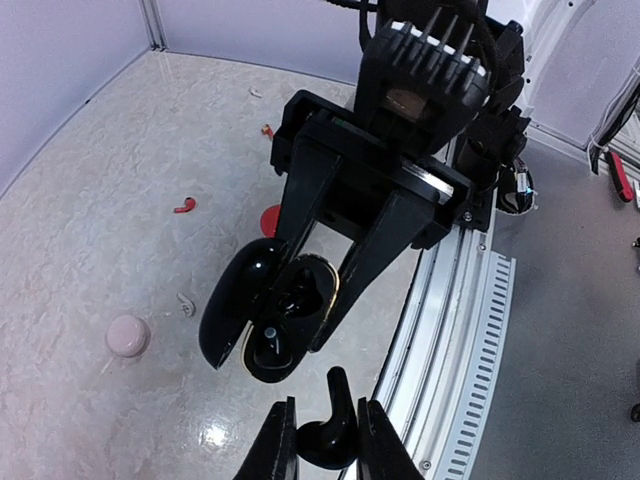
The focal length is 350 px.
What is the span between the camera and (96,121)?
56.1 centimetres

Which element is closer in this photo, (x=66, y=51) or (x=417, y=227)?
(x=417, y=227)

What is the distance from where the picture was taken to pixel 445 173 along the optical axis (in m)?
0.158

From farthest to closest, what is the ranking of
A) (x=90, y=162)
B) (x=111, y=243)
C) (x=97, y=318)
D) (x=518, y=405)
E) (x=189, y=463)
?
(x=90, y=162), (x=111, y=243), (x=97, y=318), (x=518, y=405), (x=189, y=463)

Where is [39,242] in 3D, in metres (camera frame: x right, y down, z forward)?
(-0.432, 0.003, 0.423)

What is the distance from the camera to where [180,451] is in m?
0.302

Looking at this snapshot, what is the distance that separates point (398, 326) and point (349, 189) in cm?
25.5

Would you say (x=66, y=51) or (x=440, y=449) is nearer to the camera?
(x=440, y=449)

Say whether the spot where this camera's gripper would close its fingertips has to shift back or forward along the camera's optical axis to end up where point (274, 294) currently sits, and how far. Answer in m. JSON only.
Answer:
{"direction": "forward", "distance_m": 0.033}

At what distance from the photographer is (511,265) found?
0.420 m

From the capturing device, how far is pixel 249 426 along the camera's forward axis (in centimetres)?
32.2

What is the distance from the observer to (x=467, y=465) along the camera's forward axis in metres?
0.297

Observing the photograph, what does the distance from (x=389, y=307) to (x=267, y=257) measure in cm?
29.7

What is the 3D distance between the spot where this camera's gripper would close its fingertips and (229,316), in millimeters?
47

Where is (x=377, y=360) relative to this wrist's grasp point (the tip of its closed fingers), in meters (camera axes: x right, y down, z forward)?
(0.059, 0.077, 0.266)

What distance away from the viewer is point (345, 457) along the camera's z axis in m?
0.083

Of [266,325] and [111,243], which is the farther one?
[111,243]

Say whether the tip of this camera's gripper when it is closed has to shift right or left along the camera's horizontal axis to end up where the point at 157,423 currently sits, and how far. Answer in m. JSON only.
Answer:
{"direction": "left", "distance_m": 0.176}

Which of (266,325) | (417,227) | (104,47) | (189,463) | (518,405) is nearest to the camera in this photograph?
(266,325)

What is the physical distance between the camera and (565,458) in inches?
11.38

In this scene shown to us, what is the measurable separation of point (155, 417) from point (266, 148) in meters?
0.395

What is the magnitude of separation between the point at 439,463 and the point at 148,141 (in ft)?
2.006

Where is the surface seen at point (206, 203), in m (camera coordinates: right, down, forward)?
(-0.155, -0.050, 0.461)

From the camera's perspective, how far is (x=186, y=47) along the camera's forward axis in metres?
0.751

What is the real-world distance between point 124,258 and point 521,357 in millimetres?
512

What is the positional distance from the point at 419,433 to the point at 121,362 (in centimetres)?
33.8

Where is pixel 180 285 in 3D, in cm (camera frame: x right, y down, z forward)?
(-16.9, 5.4, 40.0)
